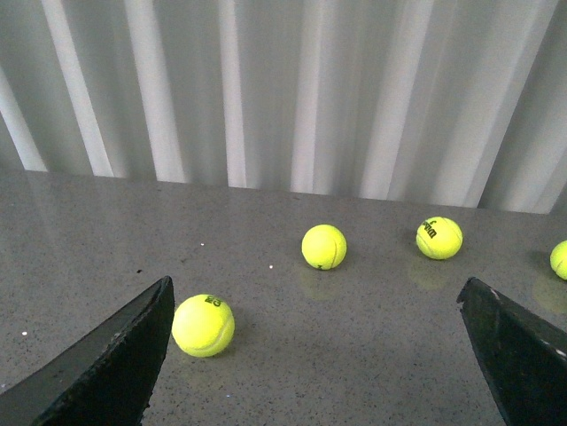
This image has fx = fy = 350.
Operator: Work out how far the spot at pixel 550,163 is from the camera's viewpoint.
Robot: 66.5 cm
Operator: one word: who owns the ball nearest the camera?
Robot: Unknown; the photo can't show who owns it.
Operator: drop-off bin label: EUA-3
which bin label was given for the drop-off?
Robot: Bin EUA-3
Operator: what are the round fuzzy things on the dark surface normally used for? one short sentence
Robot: They are normally hit back and forth with rackets in a game of tennis.
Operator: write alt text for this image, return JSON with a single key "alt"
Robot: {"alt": "Four yellow-green tennis balls on a dark speckled surface in front of a pale curtain, with two black gripper fingers in the foreground"}
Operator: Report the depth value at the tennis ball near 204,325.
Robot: 36.7 cm
